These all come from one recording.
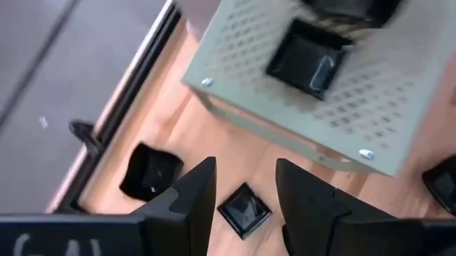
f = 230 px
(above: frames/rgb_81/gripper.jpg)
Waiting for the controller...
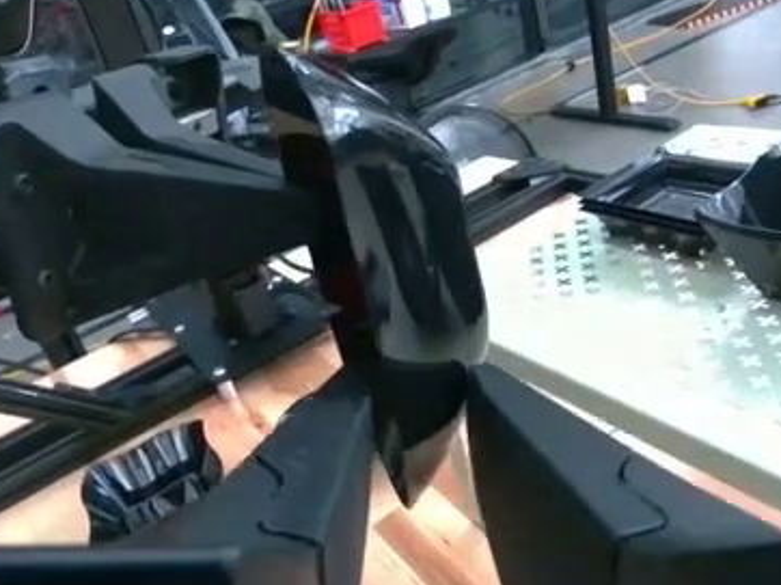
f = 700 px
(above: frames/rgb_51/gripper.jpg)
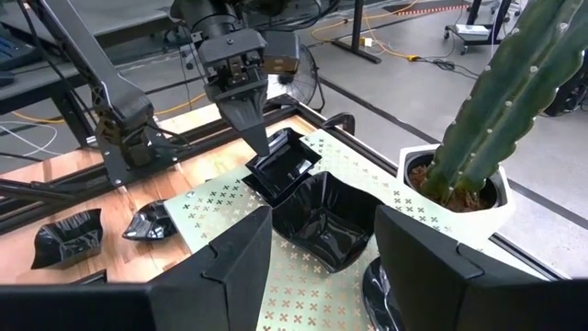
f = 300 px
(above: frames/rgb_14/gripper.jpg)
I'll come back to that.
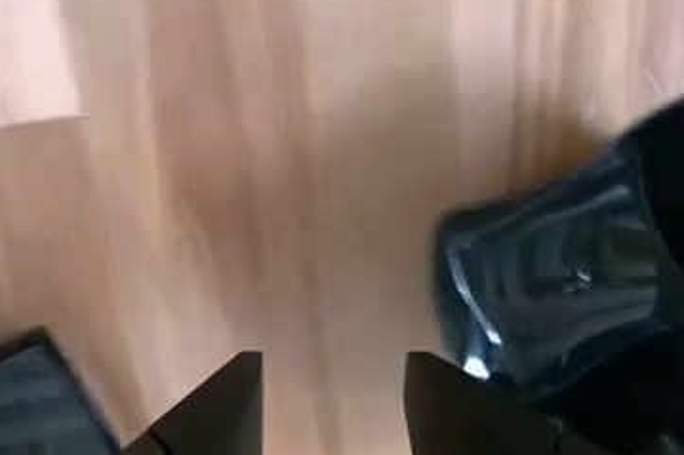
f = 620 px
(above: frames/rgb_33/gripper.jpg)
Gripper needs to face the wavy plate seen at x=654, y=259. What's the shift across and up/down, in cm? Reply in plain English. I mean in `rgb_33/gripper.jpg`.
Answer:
8.3cm right and 0.4cm up should do it.
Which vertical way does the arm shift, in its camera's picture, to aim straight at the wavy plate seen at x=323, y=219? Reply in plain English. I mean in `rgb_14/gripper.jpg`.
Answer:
Should be down.
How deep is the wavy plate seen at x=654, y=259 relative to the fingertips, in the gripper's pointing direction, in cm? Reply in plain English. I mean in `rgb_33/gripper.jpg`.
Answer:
About 5.0cm along the axis.
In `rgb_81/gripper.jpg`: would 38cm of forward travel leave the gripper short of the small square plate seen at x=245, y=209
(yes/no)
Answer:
No.
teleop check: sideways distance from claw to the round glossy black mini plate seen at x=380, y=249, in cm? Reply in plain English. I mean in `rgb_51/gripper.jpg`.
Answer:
Best guess: 0.8cm left.
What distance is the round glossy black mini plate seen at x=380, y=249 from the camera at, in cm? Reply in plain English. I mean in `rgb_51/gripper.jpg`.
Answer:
About 10.0cm.
